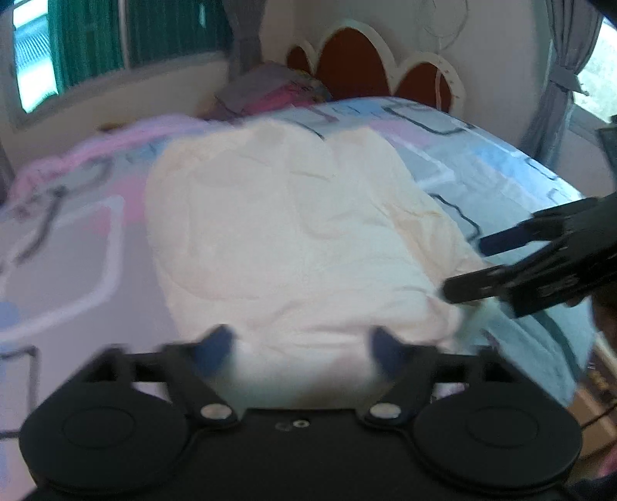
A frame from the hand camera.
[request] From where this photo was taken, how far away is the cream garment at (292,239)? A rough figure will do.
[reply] 19 centimeters or so.
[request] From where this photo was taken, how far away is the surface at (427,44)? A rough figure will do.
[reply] 93 centimeters or so.
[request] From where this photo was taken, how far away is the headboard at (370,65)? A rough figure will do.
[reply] 120 centimeters or so.
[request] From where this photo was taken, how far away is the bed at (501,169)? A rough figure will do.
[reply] 52 centimeters or so.
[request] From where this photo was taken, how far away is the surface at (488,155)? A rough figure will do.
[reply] 57 centimeters or so.
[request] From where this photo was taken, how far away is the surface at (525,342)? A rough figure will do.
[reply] 21 centimeters or so.
